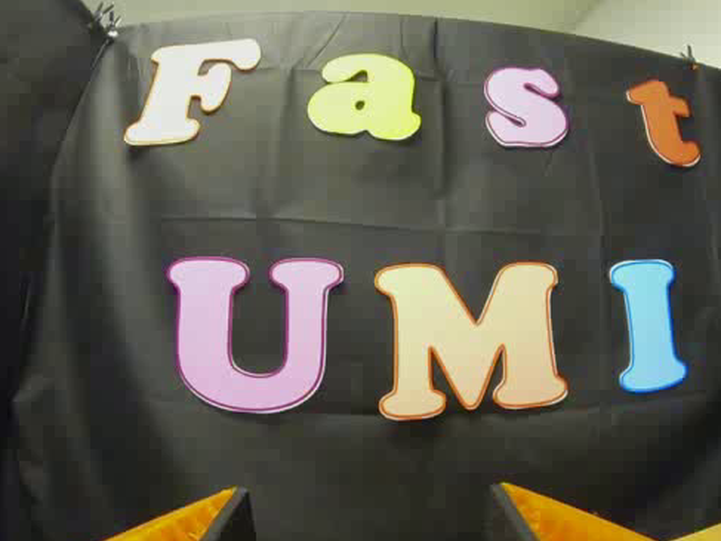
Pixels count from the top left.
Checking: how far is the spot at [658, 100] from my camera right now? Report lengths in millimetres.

1015 millimetres

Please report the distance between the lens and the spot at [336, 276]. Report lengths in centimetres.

79.8 centimetres

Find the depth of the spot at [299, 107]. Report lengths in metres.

0.931 metres

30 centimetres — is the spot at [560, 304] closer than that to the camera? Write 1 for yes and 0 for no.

0

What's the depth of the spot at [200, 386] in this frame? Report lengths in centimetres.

73.7 centimetres

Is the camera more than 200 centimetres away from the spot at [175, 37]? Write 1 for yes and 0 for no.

0

